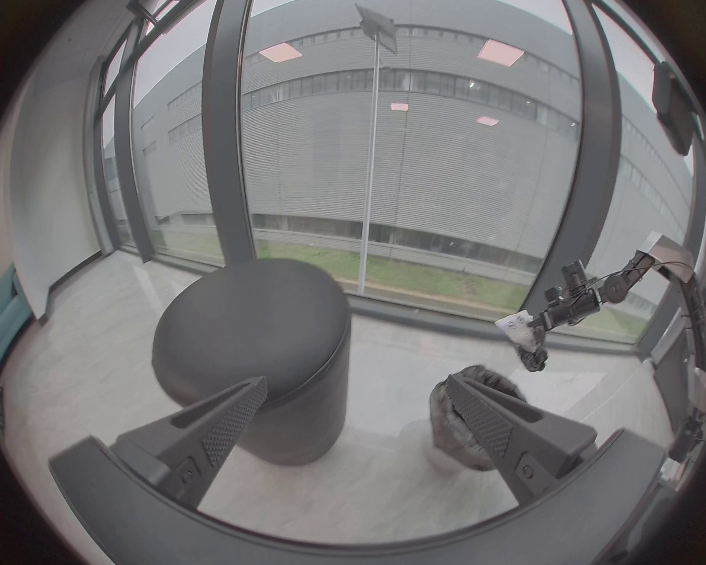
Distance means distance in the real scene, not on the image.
How far is the spot at column 208, row 269 located from the spot at column 204, row 231? No need to be exact. Reply in plain English.
10 inches

What's the depth of the spot at column 240, row 305 in this frame? No need to be exact. Reply in plain English.
It's roughly 10 inches from the lens.

whats closer to the camera the spot at column 344, row 380 or the spot at column 460, row 164
Reply in plain English.
The spot at column 344, row 380, it seems.

What is the Euclidean distance between the spot at column 240, row 305 and the spot at column 344, row 380? No need to be exact. Reply in plain English.
About 7 inches.

